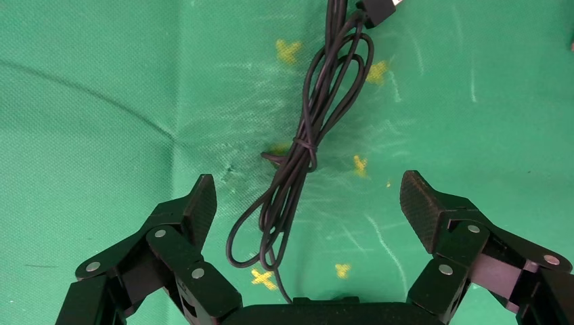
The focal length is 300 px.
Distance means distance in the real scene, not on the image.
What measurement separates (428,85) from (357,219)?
10.1 cm

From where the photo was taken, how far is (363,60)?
17.5 cm

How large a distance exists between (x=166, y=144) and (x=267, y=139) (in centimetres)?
5.9

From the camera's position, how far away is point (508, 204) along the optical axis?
9.14 inches

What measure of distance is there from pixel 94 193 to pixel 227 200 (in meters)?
0.076

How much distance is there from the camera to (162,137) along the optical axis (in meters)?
0.167

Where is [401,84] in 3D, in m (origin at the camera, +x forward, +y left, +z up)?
(0.185, -0.071, 0.051)

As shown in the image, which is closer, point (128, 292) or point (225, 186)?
point (128, 292)

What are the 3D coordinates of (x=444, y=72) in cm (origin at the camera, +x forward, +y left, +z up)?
(18.9, -10.0, 6.0)

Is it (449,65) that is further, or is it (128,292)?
(449,65)

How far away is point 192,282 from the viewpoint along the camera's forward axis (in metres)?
0.078

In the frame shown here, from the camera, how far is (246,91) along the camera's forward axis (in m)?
0.169

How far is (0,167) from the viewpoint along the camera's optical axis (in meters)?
0.156

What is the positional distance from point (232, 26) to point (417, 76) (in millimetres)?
117

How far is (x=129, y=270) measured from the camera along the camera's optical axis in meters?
0.091

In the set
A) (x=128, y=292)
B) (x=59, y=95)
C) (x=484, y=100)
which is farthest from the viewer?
(x=484, y=100)

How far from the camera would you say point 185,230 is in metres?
0.110

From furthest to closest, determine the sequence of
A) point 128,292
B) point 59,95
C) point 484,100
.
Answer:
point 484,100, point 59,95, point 128,292

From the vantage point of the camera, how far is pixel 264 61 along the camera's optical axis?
0.545 feet

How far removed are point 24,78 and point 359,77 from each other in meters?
0.173

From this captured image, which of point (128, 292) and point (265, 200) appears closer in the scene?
point (128, 292)

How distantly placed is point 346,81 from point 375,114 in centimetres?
2.9

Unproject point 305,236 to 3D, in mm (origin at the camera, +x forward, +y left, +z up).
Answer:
(205, -12, -49)
